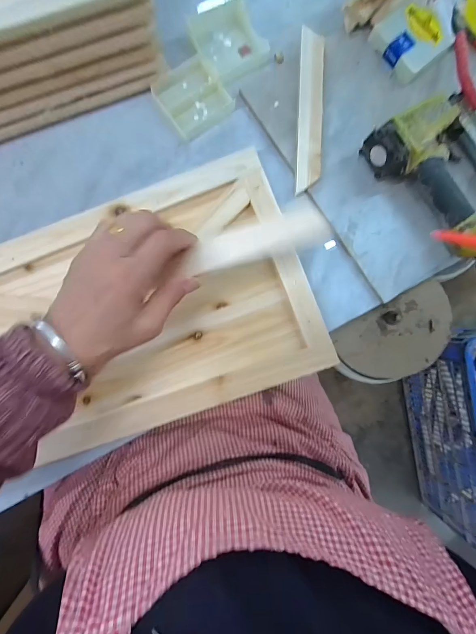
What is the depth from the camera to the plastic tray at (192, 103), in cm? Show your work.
Edges: (171, 70), (212, 127)
Real size across the line of sight: about 8.1 cm
Size in pixels = sqrt((212 - 171)^2 + (127 - 70)^2) = 70 px
Focal length: about 310 px
Distance = focal length * real size / size in pixels = 310 * 8.1 / 70 = 35.9 cm
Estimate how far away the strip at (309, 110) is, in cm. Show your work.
Edges: (310, 28), (306, 190)
Real size across the line of sight: about 18.7 cm
Size in pixels = sqrt((310 - 306)^2 + (190 - 28)^2) = 162 px
Distance = focal length * real size / size in pixels = 310 * 18.7 / 162 = 35.8 cm
